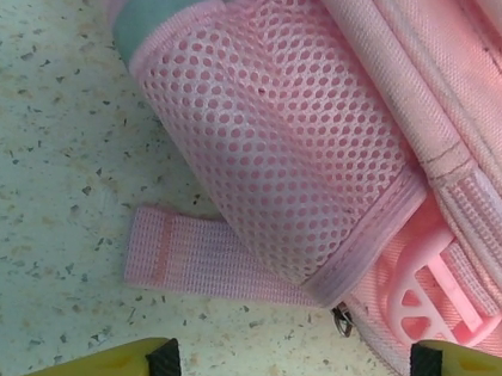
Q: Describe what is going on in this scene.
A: A pink fabric bag, probably a backpack, lies on a pale speckled surface, with its mesh side pocket, straps and a pink plastic fitting in view. A flat pink strap sticks out to the left from under the pocket. The tips of a yellow-green and black gripper show at the bottom edge.
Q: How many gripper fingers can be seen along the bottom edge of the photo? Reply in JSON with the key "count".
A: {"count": 2}
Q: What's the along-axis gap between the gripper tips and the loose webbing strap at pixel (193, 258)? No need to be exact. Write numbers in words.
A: Six centimetres.
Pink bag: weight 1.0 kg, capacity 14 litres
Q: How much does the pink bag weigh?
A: 1.0 kg
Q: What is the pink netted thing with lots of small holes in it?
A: It is a mesh pocket on the side of a bag.
